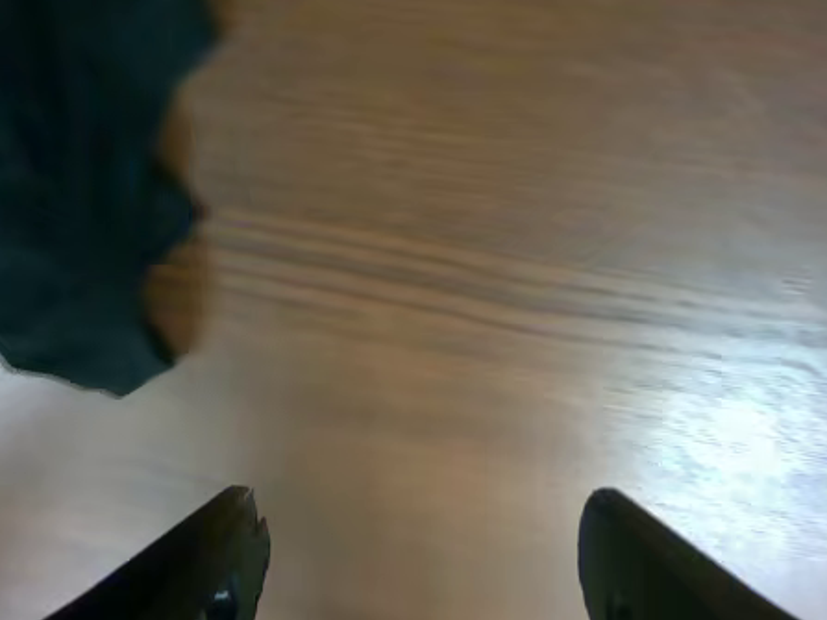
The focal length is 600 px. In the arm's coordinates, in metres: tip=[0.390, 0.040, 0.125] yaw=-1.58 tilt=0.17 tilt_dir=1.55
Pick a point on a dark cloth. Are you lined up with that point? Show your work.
Dark cloth: at (12, 208)
Spot straight below the gripper: (486, 243)
Offset right in the picture ≈ -0.191 m
Offset up in the picture ≈ 0.005 m
Picture right, in the arm's axes = (cos(yaw), sin(yaw)) = (cos(-1.58), sin(-1.58)) = (-0.009, -1.000)
Picture up, in the arm's axes = (-sin(yaw), cos(yaw)) = (1.000, -0.009)
Move = offset right * picture right + offset up * picture up = -0.191 * (-0.009, -1.000) + 0.005 * (1.000, -0.009) = (0.007, 0.191) m
Target = tip + move = (0.390, 0.040) + (0.007, 0.191) = (0.397, 0.231) m
Length of the move = sqrt(0.007^2 + 0.191^2) = 0.191 m
Lined up (within 0.02 m)? 0.191 >= 0.02, so no
